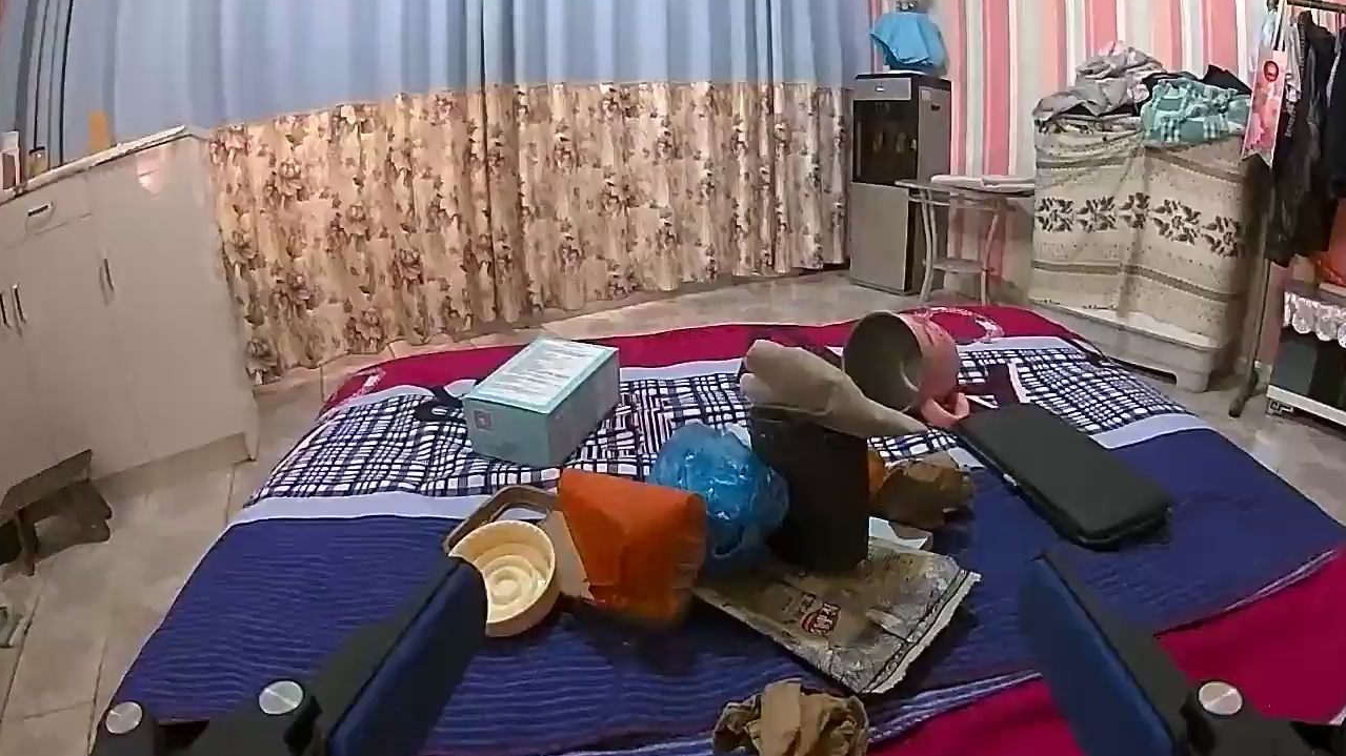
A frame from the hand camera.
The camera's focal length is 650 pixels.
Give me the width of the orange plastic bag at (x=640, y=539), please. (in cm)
5.8 cm
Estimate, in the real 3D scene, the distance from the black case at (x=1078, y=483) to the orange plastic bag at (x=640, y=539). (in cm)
26.6 cm
